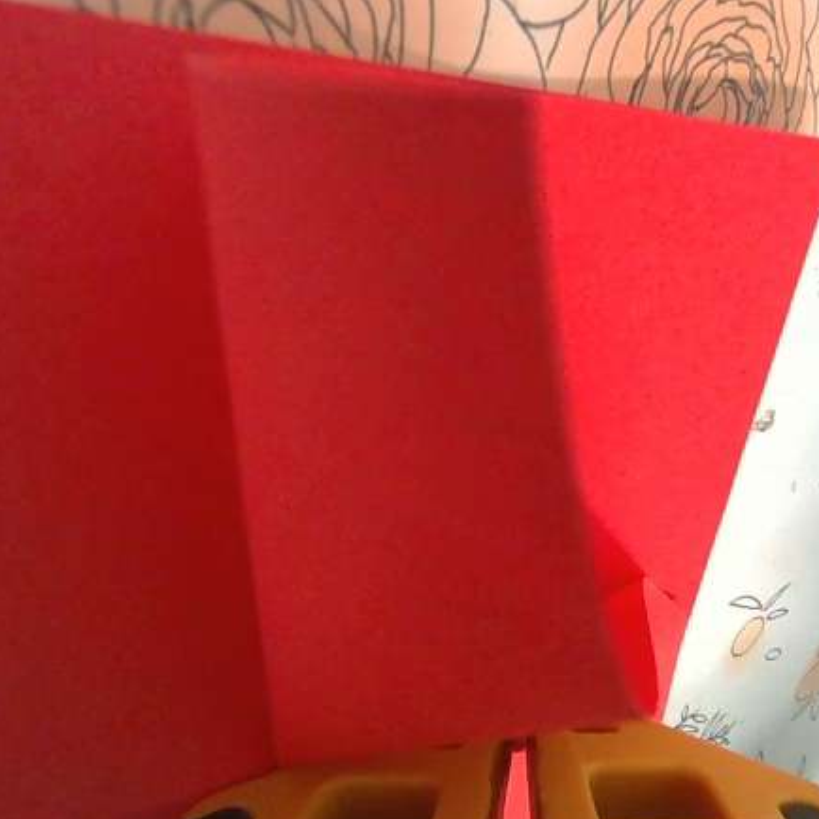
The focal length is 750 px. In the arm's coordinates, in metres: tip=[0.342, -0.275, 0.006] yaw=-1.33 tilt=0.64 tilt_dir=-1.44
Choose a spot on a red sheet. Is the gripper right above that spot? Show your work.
Red sheet: pixel (346, 459)
Going straight down, the gripper lands at: (503, 717)
Offset right in the image ≈ -0.017 m
Offset up in the image ≈ 0.046 m
Image right, in the arm's axes = (cos(yaw), sin(yaw)) = (cos(-1.33), sin(-1.33)) = (0.238, -0.971)
Image up, in the arm's axes = (-sin(yaw), cos(yaw)) = (0.971, 0.238)
Move = offset right * image right + offset up * image up = -0.017 * (0.238, -0.971) + 0.046 * (0.971, 0.238) = (0.041, 0.027) m
New position = tip + move = (0.342, -0.275) + (0.041, 0.027) = (0.383, -0.248) m
Length of the move = sqrt(0.041^2 + 0.027^2) = 0.049 m
Lined up (within 0.02 m)? 0.049 >= 0.02, so no
